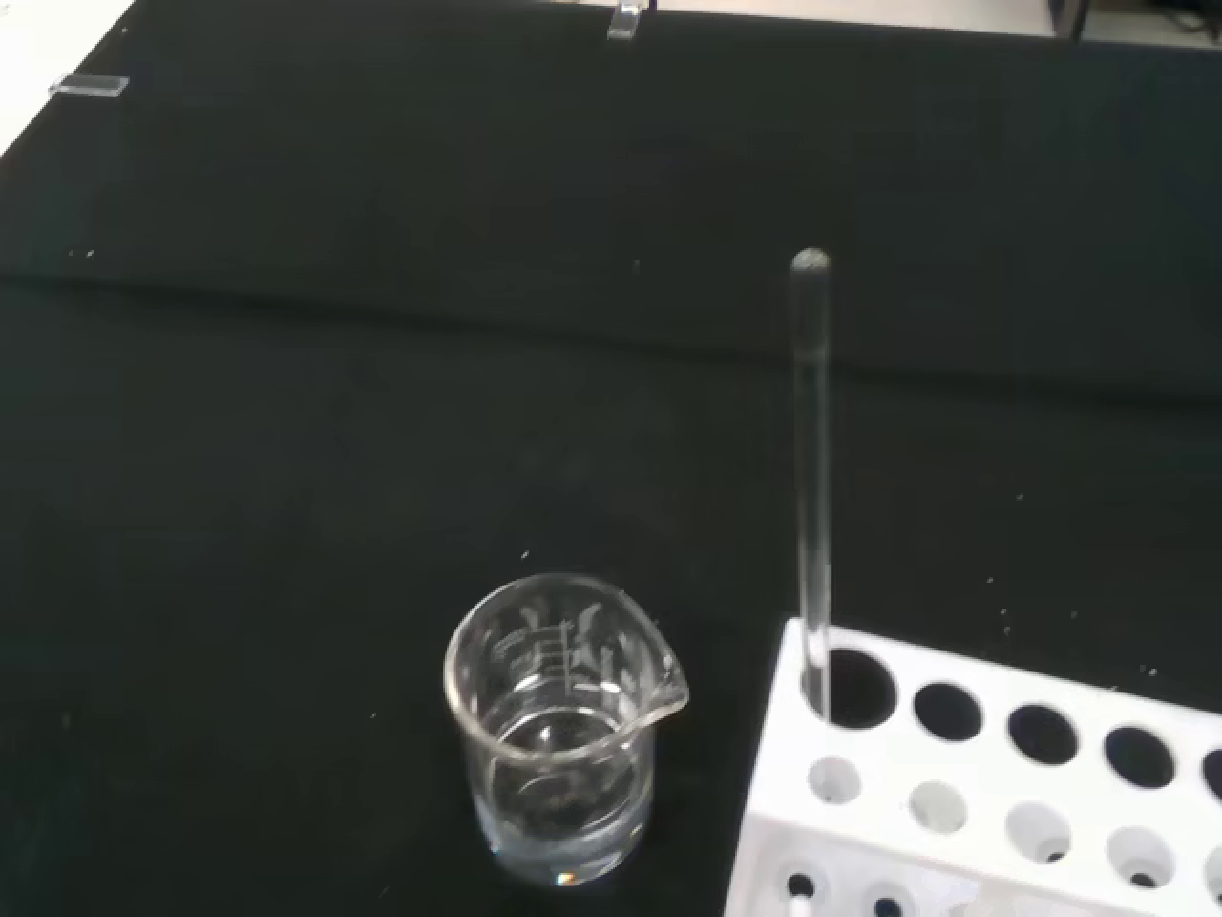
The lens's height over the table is 16.3 inches.
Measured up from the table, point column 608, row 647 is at 2.7 inches.
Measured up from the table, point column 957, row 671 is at 3.5 inches.
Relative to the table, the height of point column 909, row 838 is 3.5 inches.
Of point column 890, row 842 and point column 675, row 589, point column 890, row 842 is higher.
